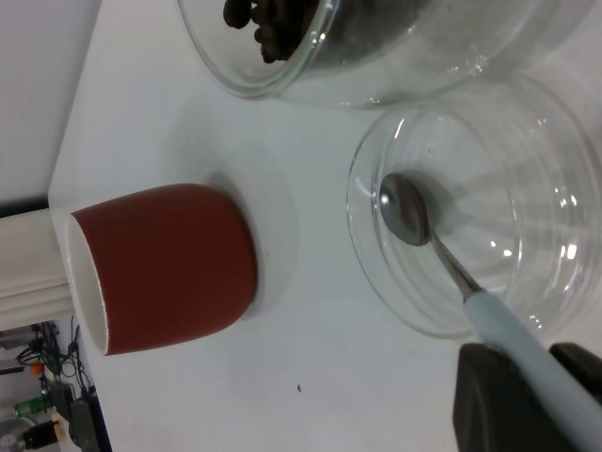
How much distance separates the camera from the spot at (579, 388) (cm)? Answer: 10.9
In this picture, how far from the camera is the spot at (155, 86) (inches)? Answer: 16.3
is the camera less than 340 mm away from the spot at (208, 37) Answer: yes
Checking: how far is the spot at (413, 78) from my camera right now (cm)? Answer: 20.2
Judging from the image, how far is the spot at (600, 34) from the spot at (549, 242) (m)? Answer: 0.058
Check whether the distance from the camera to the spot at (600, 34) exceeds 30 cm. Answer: no
